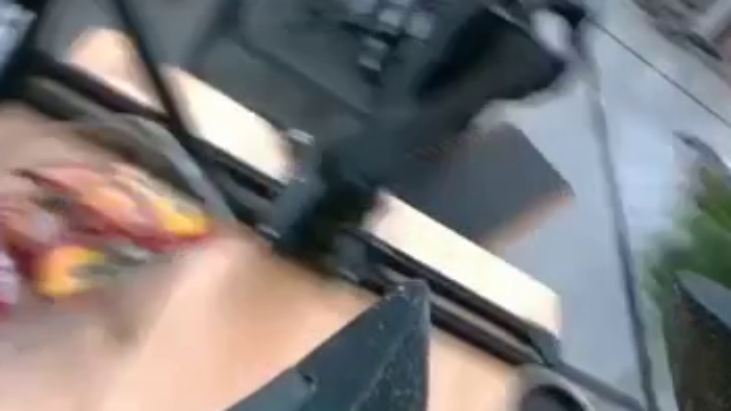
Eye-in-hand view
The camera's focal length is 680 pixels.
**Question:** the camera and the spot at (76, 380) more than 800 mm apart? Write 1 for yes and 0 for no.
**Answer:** 0

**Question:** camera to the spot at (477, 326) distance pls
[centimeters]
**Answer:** About 90.5 cm.

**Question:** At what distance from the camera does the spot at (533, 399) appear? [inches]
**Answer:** It's about 27.3 in away.

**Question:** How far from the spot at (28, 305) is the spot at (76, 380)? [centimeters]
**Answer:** Roughly 7.6 cm in a straight line.

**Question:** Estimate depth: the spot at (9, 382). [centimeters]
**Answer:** About 58.9 cm.

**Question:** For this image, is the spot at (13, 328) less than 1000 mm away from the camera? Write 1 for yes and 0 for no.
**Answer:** 1

